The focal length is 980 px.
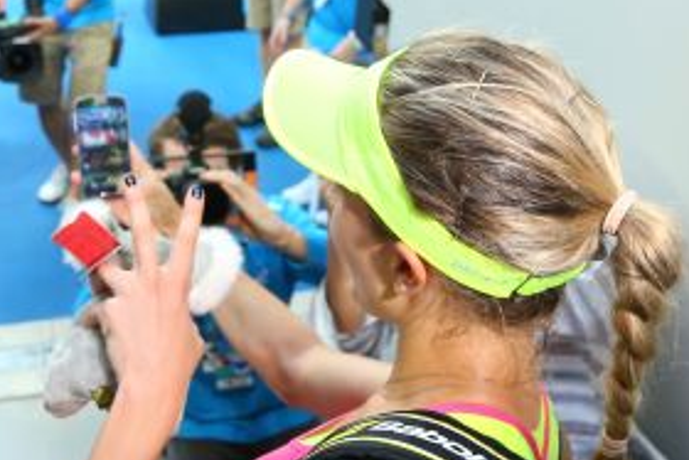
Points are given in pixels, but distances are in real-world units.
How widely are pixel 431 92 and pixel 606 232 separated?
255 mm

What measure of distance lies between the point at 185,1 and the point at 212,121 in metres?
3.73

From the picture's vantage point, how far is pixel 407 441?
95 centimetres

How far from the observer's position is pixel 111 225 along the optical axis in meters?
1.47

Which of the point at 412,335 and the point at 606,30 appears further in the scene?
the point at 606,30

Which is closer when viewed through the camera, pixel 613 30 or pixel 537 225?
pixel 537 225

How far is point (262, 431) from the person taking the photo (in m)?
2.45

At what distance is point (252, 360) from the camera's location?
5.53 feet

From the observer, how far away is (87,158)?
1701mm

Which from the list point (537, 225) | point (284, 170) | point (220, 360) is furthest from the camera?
point (284, 170)

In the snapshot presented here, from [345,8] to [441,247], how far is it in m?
3.02

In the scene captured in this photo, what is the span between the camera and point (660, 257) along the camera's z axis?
3.86ft

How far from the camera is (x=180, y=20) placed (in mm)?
6304

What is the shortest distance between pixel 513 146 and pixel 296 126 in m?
0.28

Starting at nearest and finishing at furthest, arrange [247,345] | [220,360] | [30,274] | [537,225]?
[537,225]
[247,345]
[220,360]
[30,274]

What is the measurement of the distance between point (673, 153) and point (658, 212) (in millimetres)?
628

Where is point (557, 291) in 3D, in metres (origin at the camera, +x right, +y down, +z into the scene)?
(0.24, 0.07, 1.22)

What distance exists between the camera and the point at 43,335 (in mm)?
3502

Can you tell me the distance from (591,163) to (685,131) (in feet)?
2.26

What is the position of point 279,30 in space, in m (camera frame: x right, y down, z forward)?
(-0.32, -0.95, 4.70)

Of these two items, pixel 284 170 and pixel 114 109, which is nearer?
pixel 114 109

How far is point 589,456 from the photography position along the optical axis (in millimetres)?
1845

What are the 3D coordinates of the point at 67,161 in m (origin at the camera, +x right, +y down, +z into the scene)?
(-1.27, -0.32, 4.38)
